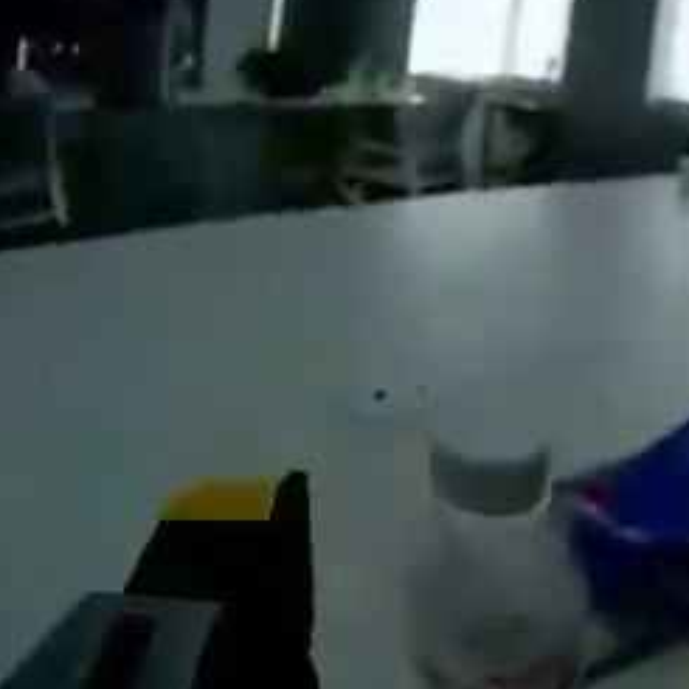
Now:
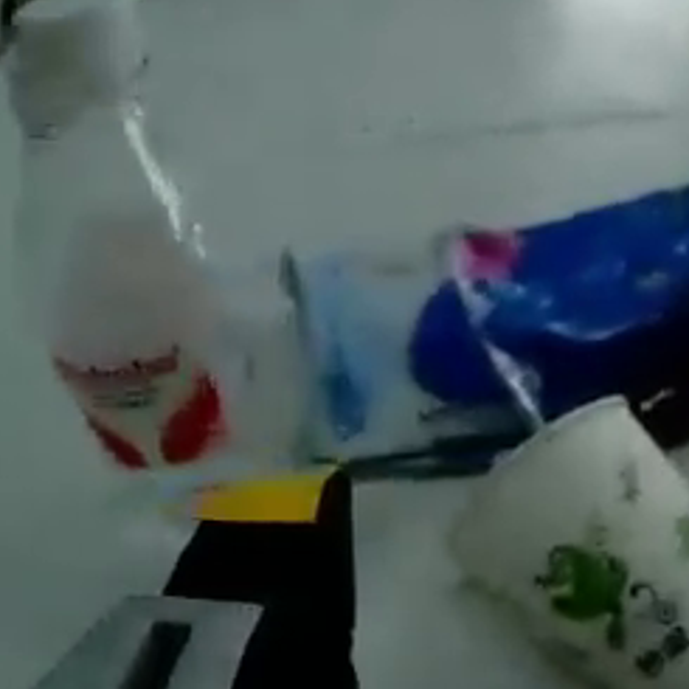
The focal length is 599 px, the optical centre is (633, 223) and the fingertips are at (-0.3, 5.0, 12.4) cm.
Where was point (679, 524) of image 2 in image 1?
out of view
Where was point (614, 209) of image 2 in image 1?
[667, 441]
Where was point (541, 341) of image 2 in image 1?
[666, 549]
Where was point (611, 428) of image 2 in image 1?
out of view
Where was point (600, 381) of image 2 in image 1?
out of view
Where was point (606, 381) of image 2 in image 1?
out of view
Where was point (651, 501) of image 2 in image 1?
out of view
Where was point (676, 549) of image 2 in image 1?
out of view
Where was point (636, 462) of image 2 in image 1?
out of view
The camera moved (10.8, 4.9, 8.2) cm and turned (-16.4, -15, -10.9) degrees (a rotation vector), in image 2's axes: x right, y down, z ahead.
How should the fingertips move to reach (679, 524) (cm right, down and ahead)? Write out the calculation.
In image 1: out of view, so can't triangulate
Depth ~ 14.5 cm
Right of the camera ~ 1.2 cm
Down from the camera ~ 8.0 cm
Offset = (right, down, depth) - fingertips = (1.2, 8.0, 14.5) - (-0.3, 5.0, 12.4) = (1.5, 3.0, 2.1) cm
Between the fingers? no
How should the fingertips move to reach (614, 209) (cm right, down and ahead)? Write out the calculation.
In image 1: (667, 441)
Lens distortion: small
With the camera's turn undone = (667, 441) rotated by (16.4, 15, 10.9) degrees = (797, 283)
Disparity in x = 797 - 614 = 183 px
Pixels from centre = 797 - 633 = 164 px
Depth = (focal length * move right - pixels from centre * move ahead) / disparity = (599 * 10.8 - 164 * 8.2) / 183 = (6469.2 - 1344.8) / 183 = 5124.4 / 183 = 28.0 cm
Right of the camera = (x - centre x) * depth / focal length = (614 - 633) * 28.0 / 599 = -0.9 cm
Down from the camera = (y - centre y) * depth / focal length = (209 - 223) * 28.0 / 599 = -0.7 cm
Offset = (right, down, depth) - fingertips = (-0.9, -0.7, 28.0) - (-0.3, 5.0, 12.4) = (-0.6, -5.7, 15.6) cm
Between the fingers? no
